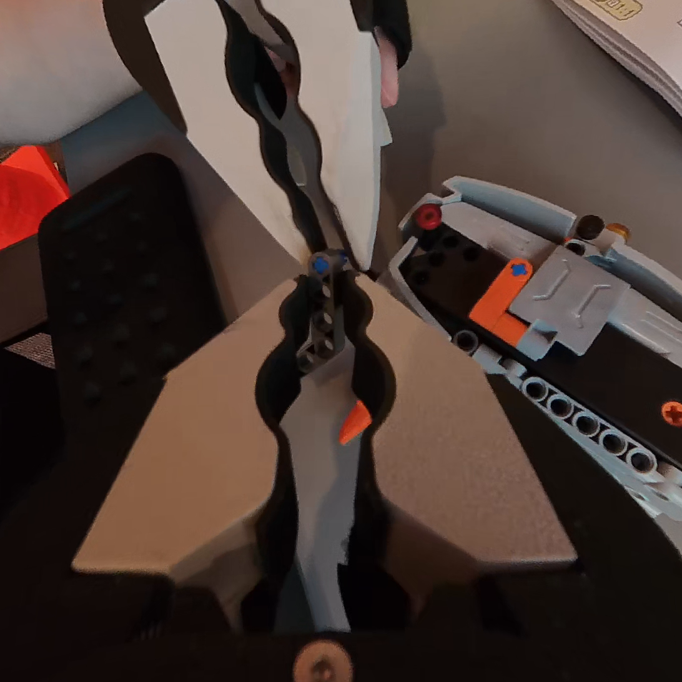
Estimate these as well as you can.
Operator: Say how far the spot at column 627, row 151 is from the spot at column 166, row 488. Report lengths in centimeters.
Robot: approximately 23.3 cm
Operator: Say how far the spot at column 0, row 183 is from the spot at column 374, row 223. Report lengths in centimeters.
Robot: approximately 129.9 cm
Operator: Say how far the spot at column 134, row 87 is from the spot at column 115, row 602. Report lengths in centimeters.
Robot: approximately 31.9 cm
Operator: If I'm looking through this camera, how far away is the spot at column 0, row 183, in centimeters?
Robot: approximately 112.3 cm
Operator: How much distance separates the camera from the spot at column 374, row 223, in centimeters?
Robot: approximately 14.7 cm
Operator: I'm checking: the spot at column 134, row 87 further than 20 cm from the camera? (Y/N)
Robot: Y
